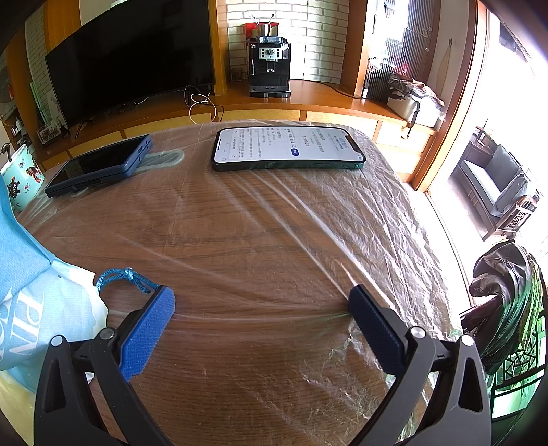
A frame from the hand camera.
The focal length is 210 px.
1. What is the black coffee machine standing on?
The coffee machine is on the wooden counter at the back.
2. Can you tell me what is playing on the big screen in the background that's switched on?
Nothing is playing, because the big screen in the background is dark.
3. How far off is the point at (297, 71) from whoever took this picture in centimeters? Digits only.
115.1
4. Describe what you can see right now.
My two gripper fingers reach over a brown table covered in clear plastic, with two phones and a light blue and white package on it, and a counter with a large dark screen and a coffee machine behind.
